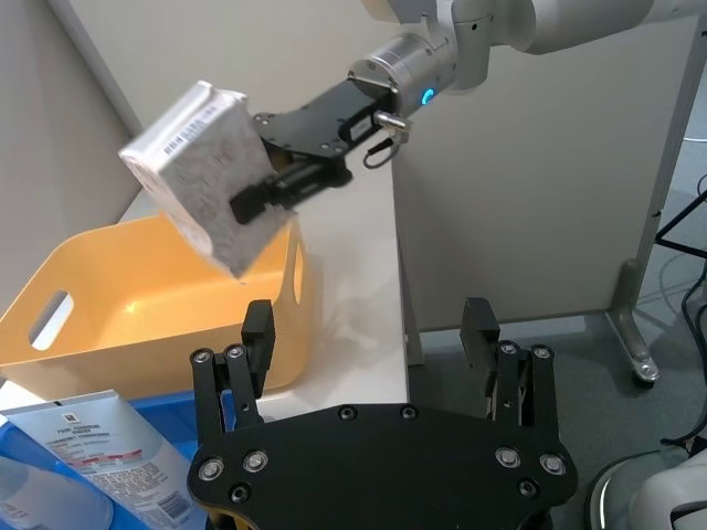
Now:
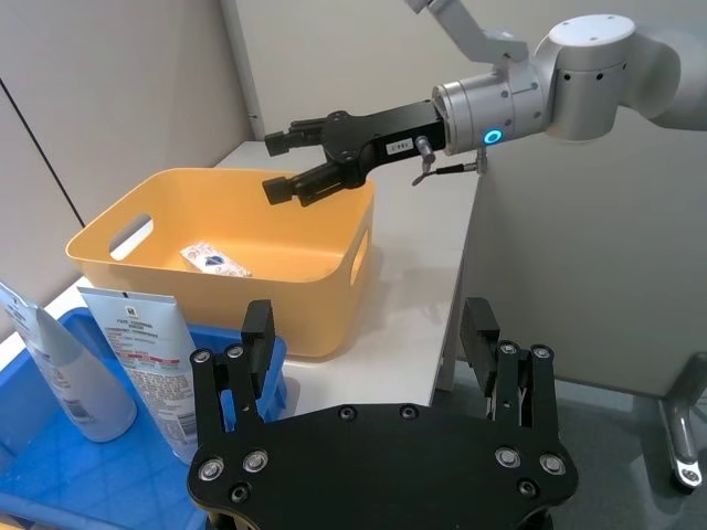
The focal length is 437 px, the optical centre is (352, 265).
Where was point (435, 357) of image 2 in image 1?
[400, 349]
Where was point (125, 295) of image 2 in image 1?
[57, 403]
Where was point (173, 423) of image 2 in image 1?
[156, 511]
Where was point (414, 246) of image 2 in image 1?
[349, 244]
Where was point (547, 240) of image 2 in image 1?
[470, 198]
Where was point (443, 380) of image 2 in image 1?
[412, 356]
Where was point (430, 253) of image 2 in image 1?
[366, 247]
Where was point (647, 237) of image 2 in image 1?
[557, 171]
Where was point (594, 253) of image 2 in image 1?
[516, 198]
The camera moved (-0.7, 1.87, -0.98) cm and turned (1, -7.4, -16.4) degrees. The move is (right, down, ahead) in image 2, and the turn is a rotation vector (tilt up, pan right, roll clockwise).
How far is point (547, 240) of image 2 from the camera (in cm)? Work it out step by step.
In image 1: (470, 198)
Lens distortion: small
With the camera's turn undone = (470, 198) rotated by (-1, 7.4, 16.4) degrees = (546, 249)
Disparity in y = 249 - 240 = 9 px, too small to triangulate
Estimated depth ≈ 88.6 cm
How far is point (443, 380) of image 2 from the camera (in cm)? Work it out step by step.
In image 1: (412, 356)
Lens distortion: small
With the camera's turn undone = (412, 356) rotated by (-1, 7.4, 16.4) degrees = (440, 388)
Disparity in y = 388 - 380 = 8 px, too small to triangulate
Estimated depth ≈ 119.6 cm
